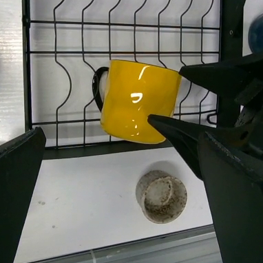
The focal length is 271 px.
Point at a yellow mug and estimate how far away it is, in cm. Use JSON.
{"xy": [135, 102], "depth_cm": 28.1}
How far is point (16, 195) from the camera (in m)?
0.115
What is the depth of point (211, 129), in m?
0.217
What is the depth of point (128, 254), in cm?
42.4
